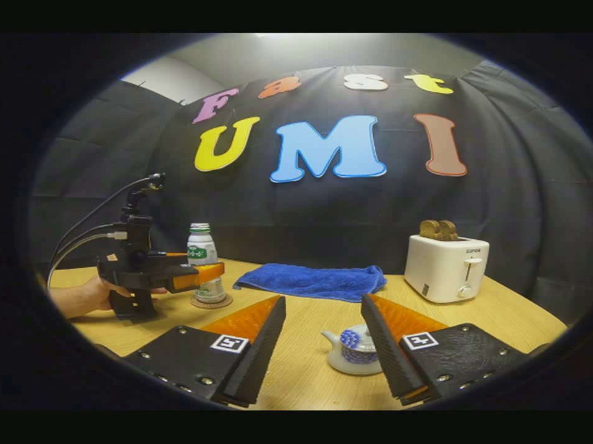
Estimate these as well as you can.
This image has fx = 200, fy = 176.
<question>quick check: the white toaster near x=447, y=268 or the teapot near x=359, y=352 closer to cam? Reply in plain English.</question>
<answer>I'd say the teapot.</answer>
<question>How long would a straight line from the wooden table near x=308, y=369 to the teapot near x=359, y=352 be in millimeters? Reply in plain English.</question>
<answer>They're about 84 mm apart.</answer>
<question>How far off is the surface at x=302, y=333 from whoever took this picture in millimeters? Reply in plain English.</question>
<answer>Close to 259 mm.</answer>
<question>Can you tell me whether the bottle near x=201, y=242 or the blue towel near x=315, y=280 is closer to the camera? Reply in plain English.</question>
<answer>The bottle is closest.</answer>
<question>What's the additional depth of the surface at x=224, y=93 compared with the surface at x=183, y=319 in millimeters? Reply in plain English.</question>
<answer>Depth difference is 559 mm.</answer>
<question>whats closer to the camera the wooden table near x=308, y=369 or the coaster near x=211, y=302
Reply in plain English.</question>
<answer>The wooden table is the nearer one.</answer>
